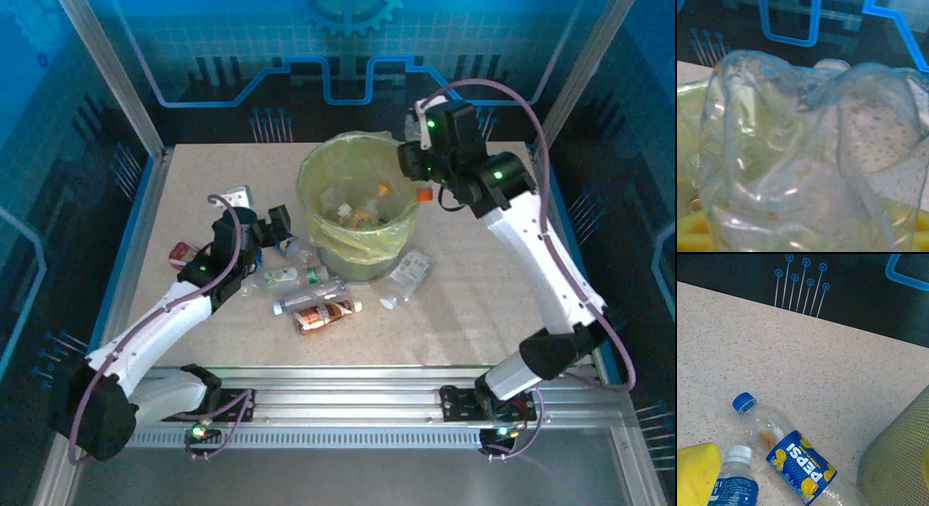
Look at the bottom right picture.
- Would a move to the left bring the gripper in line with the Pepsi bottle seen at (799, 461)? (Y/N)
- Y
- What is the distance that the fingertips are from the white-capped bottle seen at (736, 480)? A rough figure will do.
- The white-capped bottle seen at (736, 480) lies roughly 17 centimeters from the fingertips.
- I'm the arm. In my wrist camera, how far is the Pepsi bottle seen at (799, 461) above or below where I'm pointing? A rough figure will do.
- The gripper's vertical error to the Pepsi bottle seen at (799, 461), expressed in its own frame, is 13 centimeters down.
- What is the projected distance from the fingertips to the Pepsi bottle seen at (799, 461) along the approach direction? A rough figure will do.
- Along where the gripper points, the separation between its tips and the Pepsi bottle seen at (799, 461) is 11 centimeters.
